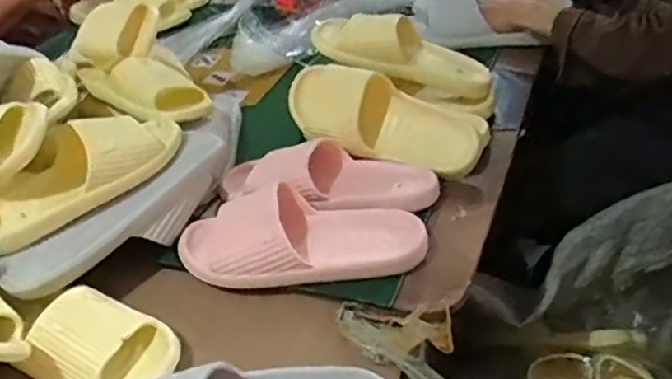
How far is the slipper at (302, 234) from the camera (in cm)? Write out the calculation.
Edge pixels: (177, 245), (423, 222)
Actual size across the line of sight: about 26.2 cm
Size in pixels = sqrt((423 - 177)^2 + (245 - 222)^2) = 247 px
Focal length: about 660 px
Depth = focal length * actual size / size in pixels = 660 * 26.2 / 247 = 70.0 cm
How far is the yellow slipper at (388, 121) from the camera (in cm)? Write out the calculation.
Edge pixels: (289, 88), (481, 154)
Actual size across the line of sight: about 25.3 cm
Size in pixels = sqrt((481 - 289)^2 + (154 - 88)^2) = 203 px
Depth = focal length * actual size / size in pixels = 660 * 25.3 / 203 = 82.3 cm
